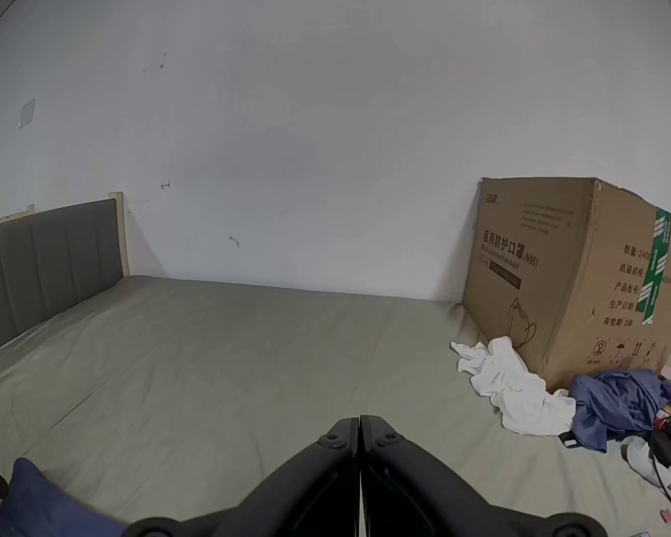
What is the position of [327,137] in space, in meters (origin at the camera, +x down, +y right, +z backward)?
(-0.472, -0.035, -1.002)

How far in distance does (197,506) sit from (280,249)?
0.929 m

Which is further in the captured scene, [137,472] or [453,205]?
[453,205]

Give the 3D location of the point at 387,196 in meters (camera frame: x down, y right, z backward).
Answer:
(-0.264, 0.183, -1.036)

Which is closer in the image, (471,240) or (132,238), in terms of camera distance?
(471,240)

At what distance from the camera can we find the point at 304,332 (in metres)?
0.786

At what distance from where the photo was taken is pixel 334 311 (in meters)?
0.941

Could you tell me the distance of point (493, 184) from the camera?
872mm

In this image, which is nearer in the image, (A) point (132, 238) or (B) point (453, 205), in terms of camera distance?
(B) point (453, 205)

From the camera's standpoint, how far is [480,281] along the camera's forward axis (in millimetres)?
931

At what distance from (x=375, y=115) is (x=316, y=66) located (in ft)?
0.973

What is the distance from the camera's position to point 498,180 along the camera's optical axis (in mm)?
837

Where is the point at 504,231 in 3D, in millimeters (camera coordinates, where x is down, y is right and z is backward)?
(-120, 500, -778)

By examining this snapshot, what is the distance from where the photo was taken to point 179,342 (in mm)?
681

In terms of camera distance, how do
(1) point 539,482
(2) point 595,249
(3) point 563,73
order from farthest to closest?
(3) point 563,73 > (2) point 595,249 > (1) point 539,482

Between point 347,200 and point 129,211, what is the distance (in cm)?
100.0

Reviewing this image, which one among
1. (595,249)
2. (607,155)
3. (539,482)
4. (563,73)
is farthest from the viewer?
(607,155)

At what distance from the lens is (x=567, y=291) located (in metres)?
0.463

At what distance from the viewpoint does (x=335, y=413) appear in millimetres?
491

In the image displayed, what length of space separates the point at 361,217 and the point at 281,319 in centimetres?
47.0

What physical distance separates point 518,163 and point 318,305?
92.4 centimetres

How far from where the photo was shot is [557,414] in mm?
408

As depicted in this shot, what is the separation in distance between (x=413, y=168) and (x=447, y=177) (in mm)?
133
